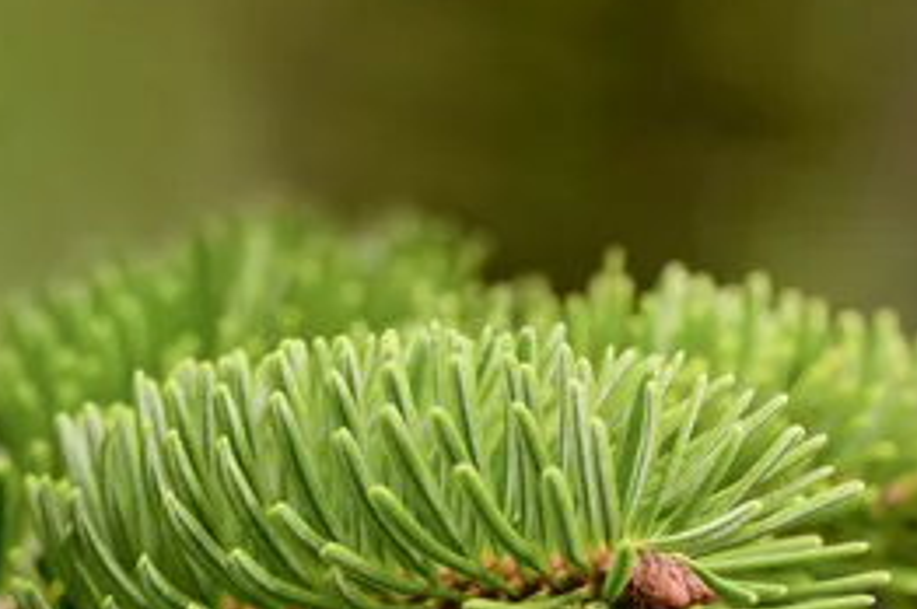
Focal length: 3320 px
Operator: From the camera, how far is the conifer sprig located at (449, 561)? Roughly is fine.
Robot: 292mm
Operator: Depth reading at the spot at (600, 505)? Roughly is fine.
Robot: 285mm
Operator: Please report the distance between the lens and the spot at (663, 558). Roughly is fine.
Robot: 282mm
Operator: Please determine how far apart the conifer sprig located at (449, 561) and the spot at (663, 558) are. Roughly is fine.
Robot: 20mm
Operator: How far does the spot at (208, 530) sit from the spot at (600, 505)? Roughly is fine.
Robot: 42mm
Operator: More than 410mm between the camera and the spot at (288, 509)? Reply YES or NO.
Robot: NO
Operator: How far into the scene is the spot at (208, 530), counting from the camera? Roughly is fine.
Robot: 312mm
